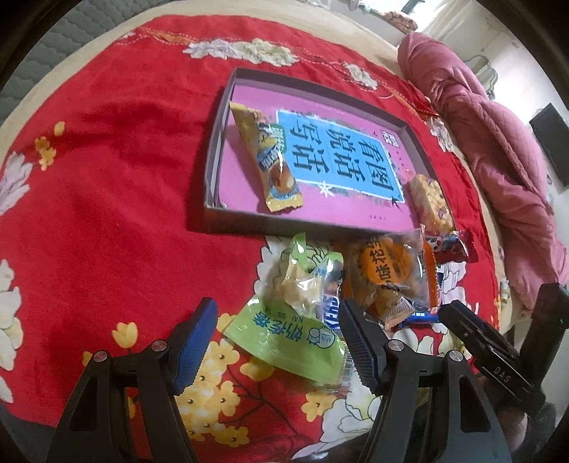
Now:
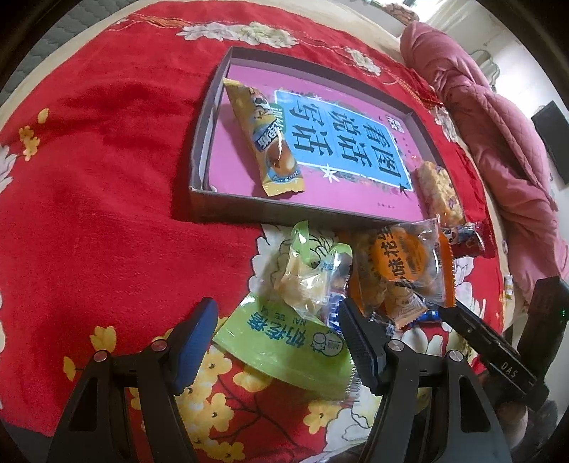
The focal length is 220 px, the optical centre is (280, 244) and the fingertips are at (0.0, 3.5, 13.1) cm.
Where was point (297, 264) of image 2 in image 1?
[295, 269]
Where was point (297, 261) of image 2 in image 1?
[296, 267]
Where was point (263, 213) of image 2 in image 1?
[266, 226]
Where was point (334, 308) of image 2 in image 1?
[328, 308]
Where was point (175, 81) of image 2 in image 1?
[184, 101]
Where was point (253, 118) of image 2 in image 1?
[257, 141]
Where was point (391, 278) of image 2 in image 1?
[378, 282]
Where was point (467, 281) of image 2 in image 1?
[460, 285]
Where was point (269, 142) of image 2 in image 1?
[271, 163]
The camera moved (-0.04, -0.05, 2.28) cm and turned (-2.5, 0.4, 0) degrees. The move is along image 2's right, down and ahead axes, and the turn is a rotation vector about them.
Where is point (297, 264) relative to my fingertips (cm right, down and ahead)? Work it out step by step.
Match in image 1: (295, 269)
Lens distortion: small
With the camera's turn undone = (295, 269) rotated by (2.5, -0.4, 0) degrees = (293, 259)
Parallax in y = 259 - 264 = -5 px, too small to triangulate
Depth ~ 12.6 cm
Right of the camera = (x - centre x) * depth / focal length = (297 - 280) * 12.6 / 220 = 1.0 cm
Down from the camera = (y - centre y) * depth / focal length = (264 - 244) * 12.6 / 220 = 1.1 cm
From the fingertips = (right, down, depth) - fingertips = (1.0, 1.1, 12.6) - (0.0, 3.5, 13.1) = (1.0, -2.4, -0.5) cm
Between the fingers? no
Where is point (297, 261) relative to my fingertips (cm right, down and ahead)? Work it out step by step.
Match in image 1: (296, 267)
Lens distortion: small
With the camera's turn undone = (296, 267) rotated by (2.5, -0.4, 0) degrees = (294, 257)
Parallax in y = 257 - 261 = -4 px, too small to triangulate
Depth ~ 12.8 cm
Right of the camera = (x - centre x) * depth / focal length = (297 - 280) * 12.8 / 220 = 1.0 cm
Down from the camera = (y - centre y) * depth / focal length = (261 - 244) * 12.8 / 220 = 1.0 cm
From the fingertips = (right, down, depth) - fingertips = (1.0, 1.0, 12.8) - (0.0, 3.5, 13.1) = (1.0, -2.5, -0.3) cm
Between the fingers? no
